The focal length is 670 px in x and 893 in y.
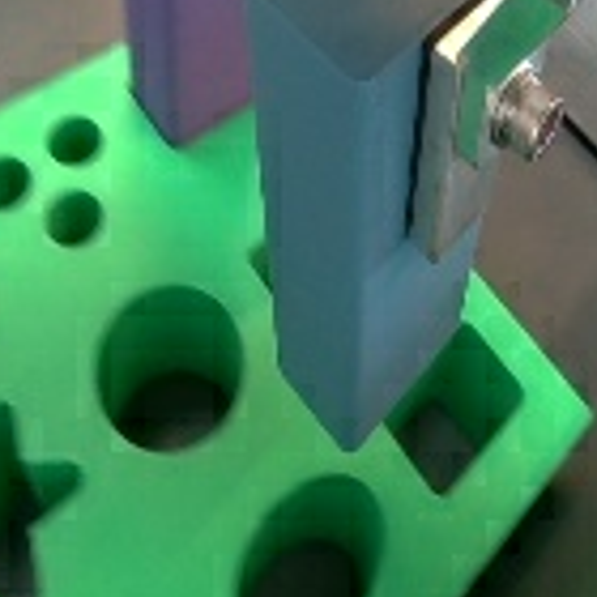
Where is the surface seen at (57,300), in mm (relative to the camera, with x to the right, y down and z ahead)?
(-87, 0, 248)

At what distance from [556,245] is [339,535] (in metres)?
0.179

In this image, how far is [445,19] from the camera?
0.378 feet

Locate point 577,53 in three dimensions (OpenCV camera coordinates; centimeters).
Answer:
(16.8, -11.1, 39.0)

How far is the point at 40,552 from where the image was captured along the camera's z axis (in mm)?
209

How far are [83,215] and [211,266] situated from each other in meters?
0.059

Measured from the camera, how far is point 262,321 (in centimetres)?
25.4

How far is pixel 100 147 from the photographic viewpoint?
293 mm

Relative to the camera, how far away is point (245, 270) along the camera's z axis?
26.3 centimetres

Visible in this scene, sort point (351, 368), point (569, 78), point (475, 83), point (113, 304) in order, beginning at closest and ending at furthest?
1. point (475, 83)
2. point (351, 368)
3. point (113, 304)
4. point (569, 78)

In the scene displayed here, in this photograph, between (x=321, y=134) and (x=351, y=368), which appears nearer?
(x=321, y=134)

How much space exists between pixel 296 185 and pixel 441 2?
4.1 cm

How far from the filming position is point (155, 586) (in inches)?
8.21

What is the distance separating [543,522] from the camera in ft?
0.846

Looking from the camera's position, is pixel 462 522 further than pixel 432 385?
No

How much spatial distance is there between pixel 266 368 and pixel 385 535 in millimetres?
62

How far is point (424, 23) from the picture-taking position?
0.375 ft

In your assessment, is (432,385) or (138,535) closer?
(138,535)

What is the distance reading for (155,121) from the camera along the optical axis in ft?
0.948

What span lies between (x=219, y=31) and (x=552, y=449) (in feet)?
0.577

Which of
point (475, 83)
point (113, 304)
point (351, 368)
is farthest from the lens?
point (113, 304)

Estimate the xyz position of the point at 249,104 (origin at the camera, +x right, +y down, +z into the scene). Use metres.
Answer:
(-0.022, -0.066, 0.302)

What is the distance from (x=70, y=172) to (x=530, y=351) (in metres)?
0.192
